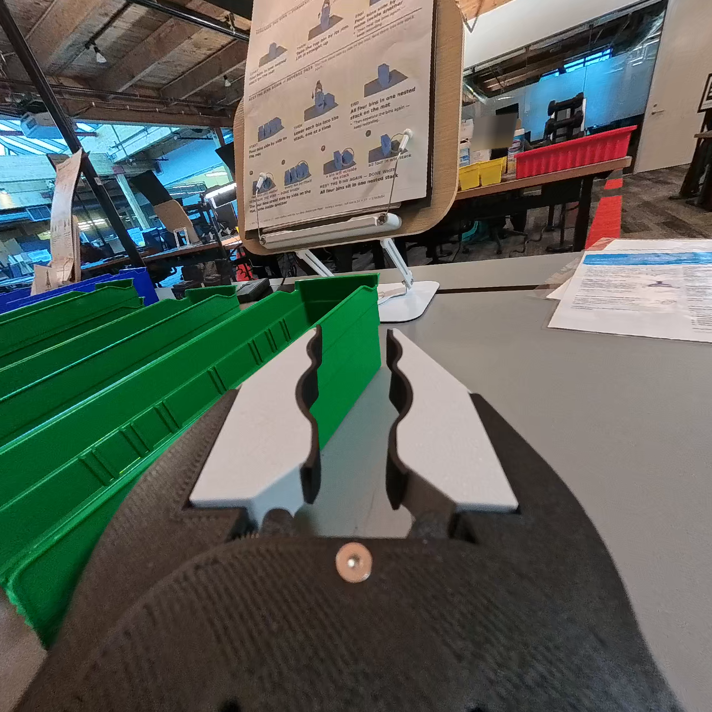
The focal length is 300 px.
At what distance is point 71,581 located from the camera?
98 millimetres

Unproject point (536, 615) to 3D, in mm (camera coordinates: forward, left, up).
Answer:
(44, -27, -38)

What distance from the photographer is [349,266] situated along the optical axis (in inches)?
98.73

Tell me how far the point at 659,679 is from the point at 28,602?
0.494 ft

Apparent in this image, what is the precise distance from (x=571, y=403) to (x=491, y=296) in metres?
0.242

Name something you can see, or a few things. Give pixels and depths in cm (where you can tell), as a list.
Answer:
- stand (398, 265): 45.1 cm
- blue bin (77, 285)

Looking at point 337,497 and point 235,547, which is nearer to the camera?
point 235,547

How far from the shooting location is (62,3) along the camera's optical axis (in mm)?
3364

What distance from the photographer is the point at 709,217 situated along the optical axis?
268.0cm

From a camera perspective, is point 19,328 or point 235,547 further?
point 19,328

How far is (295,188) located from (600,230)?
3029 millimetres

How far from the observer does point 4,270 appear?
4.454m

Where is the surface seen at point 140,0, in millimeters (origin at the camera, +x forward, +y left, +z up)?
(3059, 2204, 3639)

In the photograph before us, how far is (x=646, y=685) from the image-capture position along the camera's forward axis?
0.041 m

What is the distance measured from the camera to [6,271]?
445.9cm

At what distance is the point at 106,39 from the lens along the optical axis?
4.180 meters

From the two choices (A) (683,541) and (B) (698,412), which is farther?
(B) (698,412)

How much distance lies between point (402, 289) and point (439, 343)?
20.0cm
